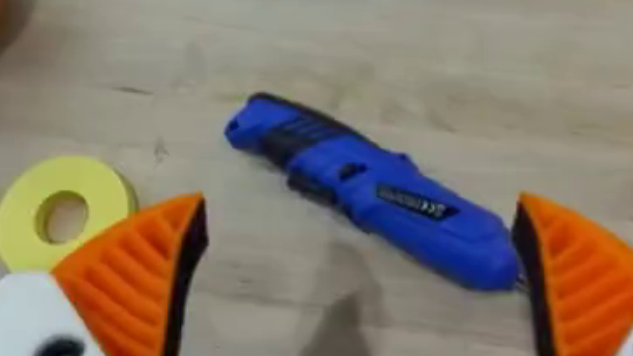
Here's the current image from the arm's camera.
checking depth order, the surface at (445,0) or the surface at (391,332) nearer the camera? The closer one is the surface at (391,332).
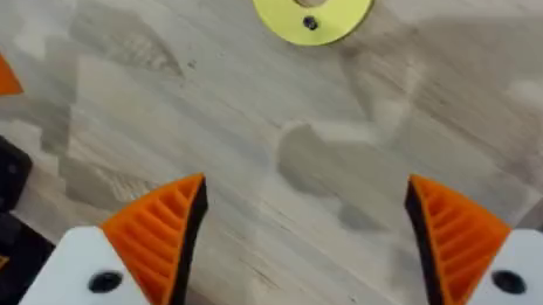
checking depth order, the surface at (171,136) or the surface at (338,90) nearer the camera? The closer one is the surface at (338,90).
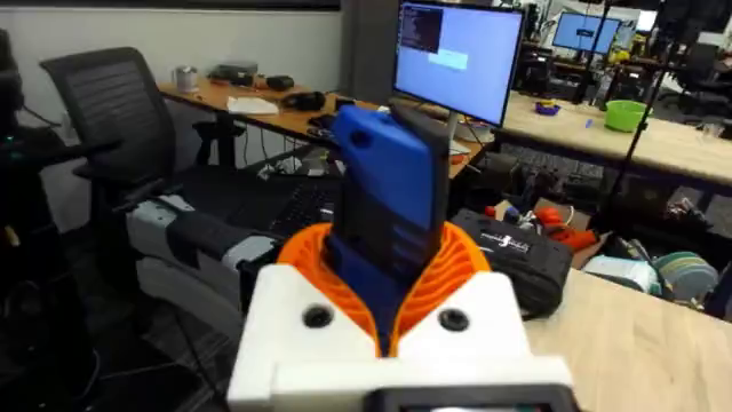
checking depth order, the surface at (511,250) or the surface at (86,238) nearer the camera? The closer one is the surface at (511,250).
